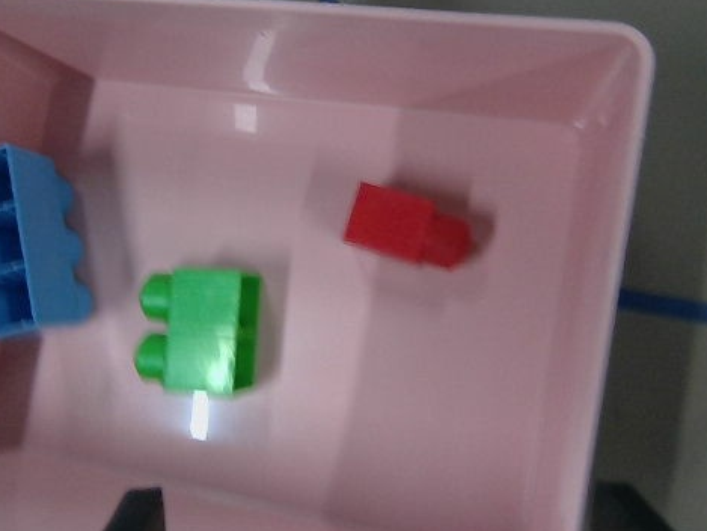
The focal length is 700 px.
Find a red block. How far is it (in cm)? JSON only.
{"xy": [398, 225], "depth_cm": 33.0}
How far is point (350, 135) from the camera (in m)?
0.37
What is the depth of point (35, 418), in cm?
40.3
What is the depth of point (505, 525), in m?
0.34
